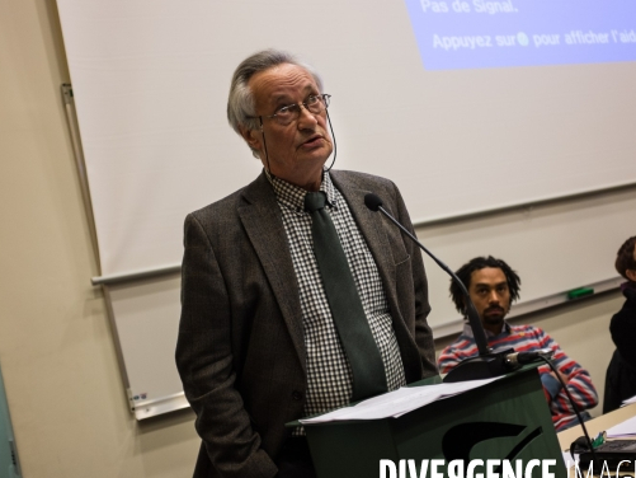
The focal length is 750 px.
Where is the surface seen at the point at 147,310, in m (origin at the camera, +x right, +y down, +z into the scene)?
(-0.63, 0.27, 2.80)

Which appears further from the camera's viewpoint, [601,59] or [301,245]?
[601,59]

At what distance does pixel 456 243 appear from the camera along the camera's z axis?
348 centimetres

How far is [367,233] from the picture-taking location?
168cm

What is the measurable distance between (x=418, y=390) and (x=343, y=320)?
0.33 m

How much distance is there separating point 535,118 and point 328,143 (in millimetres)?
2355

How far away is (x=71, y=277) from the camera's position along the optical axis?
274 centimetres

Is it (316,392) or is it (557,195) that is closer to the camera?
(316,392)

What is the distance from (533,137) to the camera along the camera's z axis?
3719mm

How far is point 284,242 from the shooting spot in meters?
1.61

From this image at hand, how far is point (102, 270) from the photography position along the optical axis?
8.95 ft

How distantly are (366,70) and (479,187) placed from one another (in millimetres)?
766

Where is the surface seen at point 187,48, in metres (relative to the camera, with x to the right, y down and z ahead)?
(-0.51, -0.74, 2.96)

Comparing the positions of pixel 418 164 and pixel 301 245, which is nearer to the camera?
pixel 301 245

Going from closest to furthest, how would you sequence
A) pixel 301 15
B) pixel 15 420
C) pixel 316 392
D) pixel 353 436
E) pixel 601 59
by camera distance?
pixel 353 436 → pixel 316 392 → pixel 15 420 → pixel 301 15 → pixel 601 59

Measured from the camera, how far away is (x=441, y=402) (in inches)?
45.1

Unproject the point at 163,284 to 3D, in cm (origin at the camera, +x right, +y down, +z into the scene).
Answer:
(-58, 17, 283)

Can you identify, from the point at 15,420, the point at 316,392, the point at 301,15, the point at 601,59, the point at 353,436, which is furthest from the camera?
the point at 601,59

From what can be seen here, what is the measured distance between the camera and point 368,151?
3293 millimetres

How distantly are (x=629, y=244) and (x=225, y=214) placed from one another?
2.40 meters

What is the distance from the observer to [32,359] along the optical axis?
2643 mm

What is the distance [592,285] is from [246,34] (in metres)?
2.15

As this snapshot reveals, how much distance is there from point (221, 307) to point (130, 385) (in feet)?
4.36
